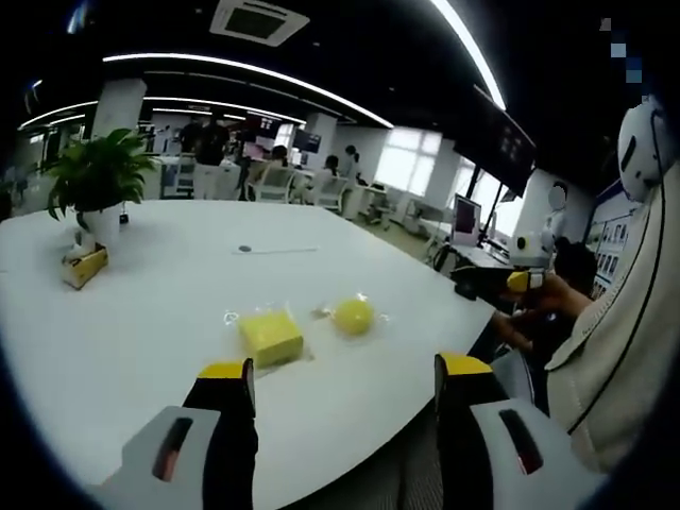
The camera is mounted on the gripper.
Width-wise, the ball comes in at 7.9 centimeters.
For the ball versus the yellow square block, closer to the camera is the yellow square block.
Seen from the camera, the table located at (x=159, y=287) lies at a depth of 35.2 centimeters.
